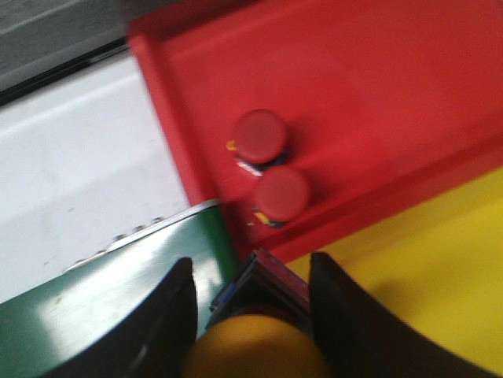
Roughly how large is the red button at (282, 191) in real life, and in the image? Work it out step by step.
Physical size ≈ 3.7 cm
Endpoints: (264, 214), (299, 172)
Size in the image = √((299 − 264)² + (214 − 172)²) = 55 px
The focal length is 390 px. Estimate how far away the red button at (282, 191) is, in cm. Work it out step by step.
Depth = focal length × physical size / size in the image = 390 × 3.7 / 55 = 26.2 cm
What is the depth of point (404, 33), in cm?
34.7
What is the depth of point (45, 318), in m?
0.26
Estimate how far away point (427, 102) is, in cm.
33.5
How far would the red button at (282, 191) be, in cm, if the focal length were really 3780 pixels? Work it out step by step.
Depth = focal length × physical size / size in the image = 3780 × 3.7 / 55 = 254.3 cm
